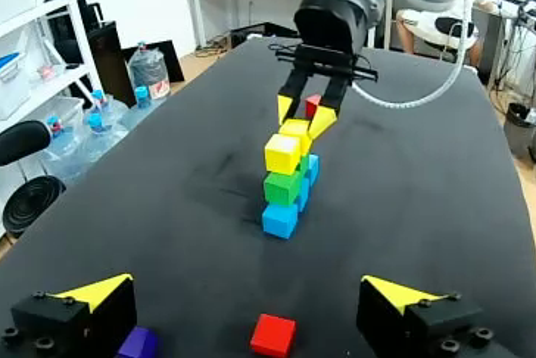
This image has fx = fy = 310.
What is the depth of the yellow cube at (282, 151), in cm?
32.7
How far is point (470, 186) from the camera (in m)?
0.362
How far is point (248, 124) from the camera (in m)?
0.530
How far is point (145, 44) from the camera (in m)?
2.104
